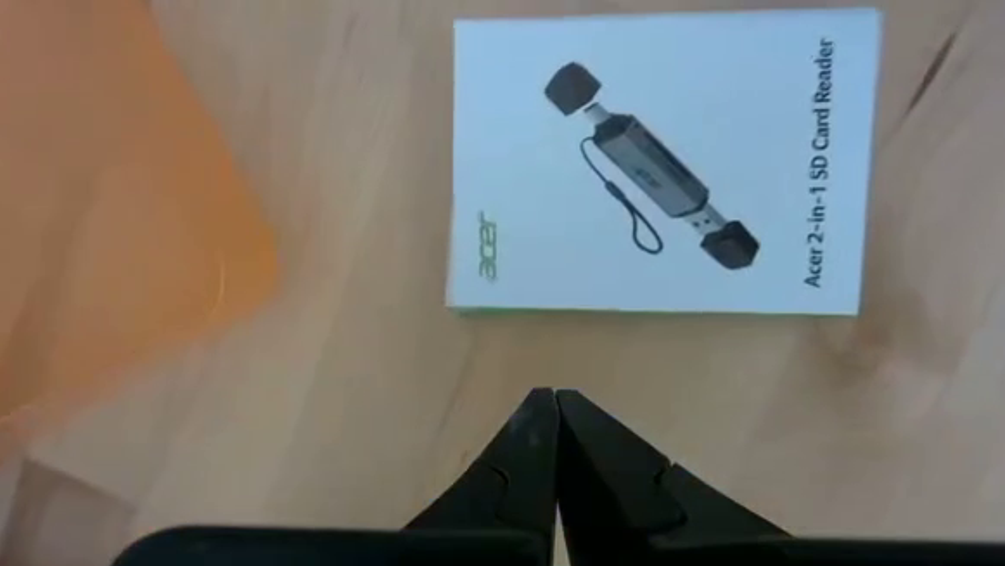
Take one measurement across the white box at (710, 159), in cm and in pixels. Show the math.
Actual span ≈ 11.4 cm
Opposite edges: (454, 156), (869, 162)
Span in pixels = √((869 − 454)² + (162 − 156)²) = 415 px
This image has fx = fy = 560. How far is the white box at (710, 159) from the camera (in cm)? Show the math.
Depth = focal length × actual span ÷ span in pixels = 560 × 11.4 ÷ 415 = 15.4 cm
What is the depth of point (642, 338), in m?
0.175
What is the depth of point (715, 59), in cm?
15.2
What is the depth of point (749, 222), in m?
0.153
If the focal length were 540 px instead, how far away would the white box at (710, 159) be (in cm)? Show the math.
Depth = focal length × actual span ÷ span in pixels = 540 × 11.4 ÷ 415 = 14.8 cm
